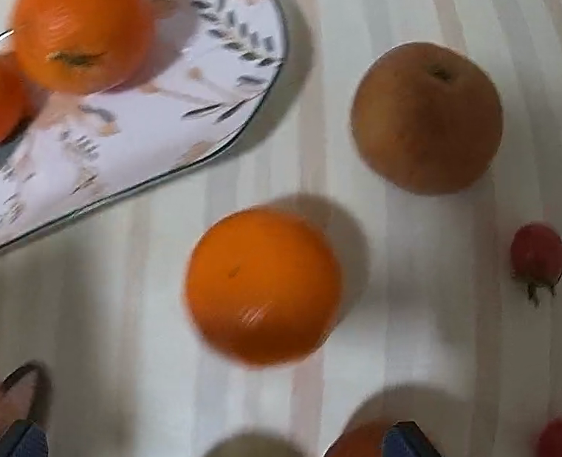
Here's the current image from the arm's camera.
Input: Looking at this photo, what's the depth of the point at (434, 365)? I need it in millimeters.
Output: 186 millimeters
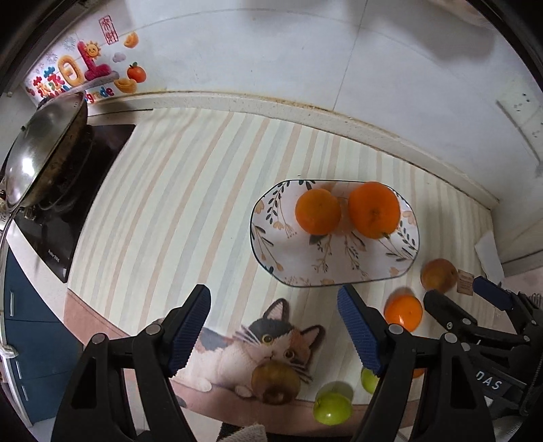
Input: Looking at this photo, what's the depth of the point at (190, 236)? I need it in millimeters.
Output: 307 millimeters
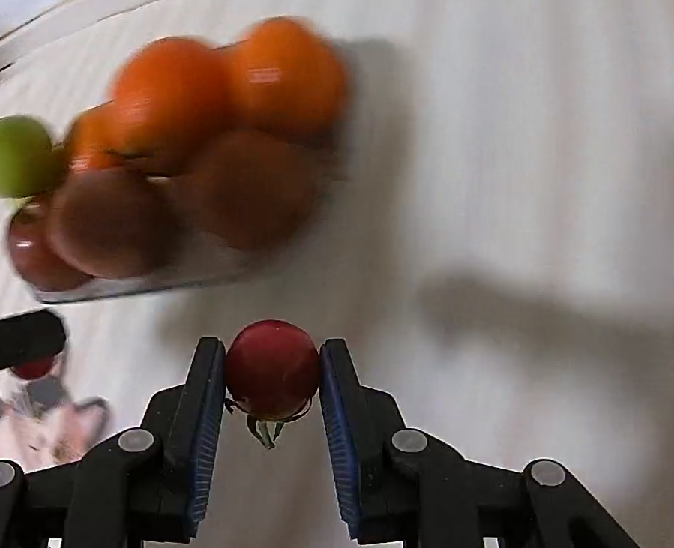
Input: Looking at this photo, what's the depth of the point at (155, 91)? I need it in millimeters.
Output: 196 millimeters
